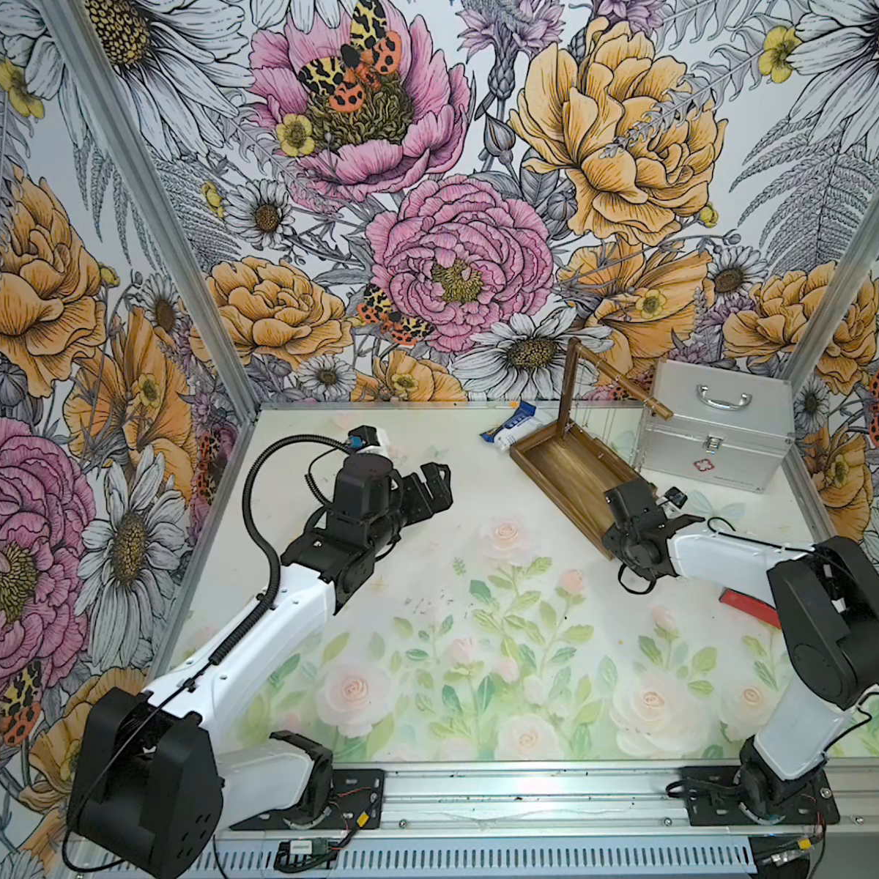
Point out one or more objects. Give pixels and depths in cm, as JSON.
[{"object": "white blue toothpaste tube", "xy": [516, 425], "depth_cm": 115.8}, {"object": "aluminium front rail", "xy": [514, 800], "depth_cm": 76.9}]
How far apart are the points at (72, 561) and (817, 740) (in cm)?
93.4
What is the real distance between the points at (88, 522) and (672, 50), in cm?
105.0
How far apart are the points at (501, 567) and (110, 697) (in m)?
0.641
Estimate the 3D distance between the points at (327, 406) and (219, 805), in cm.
93.8
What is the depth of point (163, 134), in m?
0.848
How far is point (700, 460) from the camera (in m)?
1.068
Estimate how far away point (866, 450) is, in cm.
100.2
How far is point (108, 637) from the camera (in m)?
0.819
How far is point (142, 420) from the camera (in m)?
0.904
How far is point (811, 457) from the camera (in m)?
1.176
